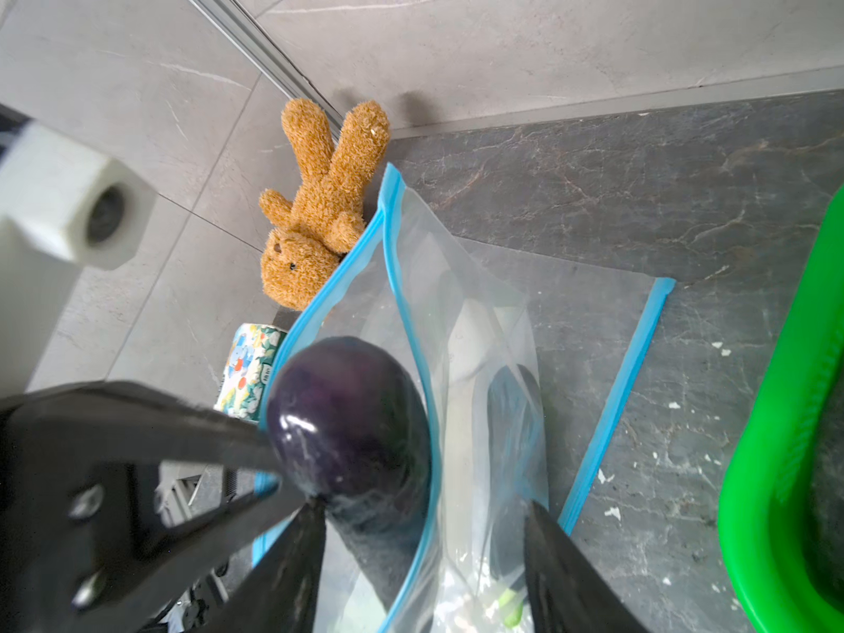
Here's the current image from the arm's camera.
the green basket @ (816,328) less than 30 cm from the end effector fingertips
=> Yes.
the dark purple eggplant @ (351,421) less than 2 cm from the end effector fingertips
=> No.
